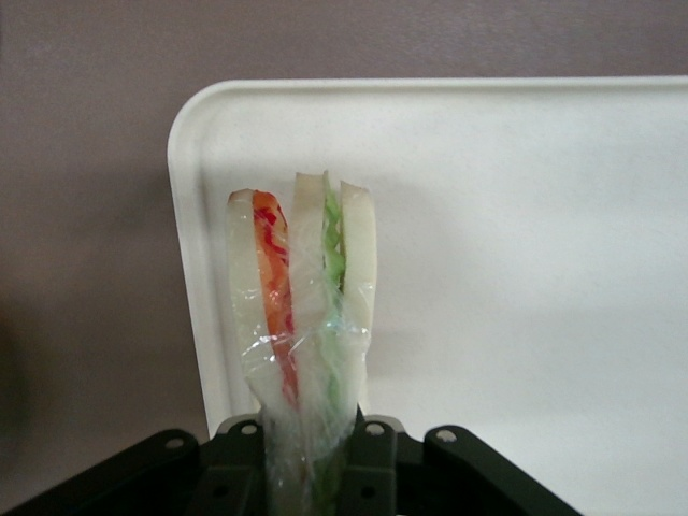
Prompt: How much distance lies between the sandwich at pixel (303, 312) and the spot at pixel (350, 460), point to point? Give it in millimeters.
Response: About 45 mm.

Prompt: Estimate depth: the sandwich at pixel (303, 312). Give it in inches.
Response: About 5.0 in.

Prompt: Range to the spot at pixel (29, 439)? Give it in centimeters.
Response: About 25.6 cm.

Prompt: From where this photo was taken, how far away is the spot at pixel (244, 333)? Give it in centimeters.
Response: About 12.9 cm.

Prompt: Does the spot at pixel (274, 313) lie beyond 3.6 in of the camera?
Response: Yes.

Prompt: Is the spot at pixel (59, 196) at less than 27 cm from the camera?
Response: Yes.

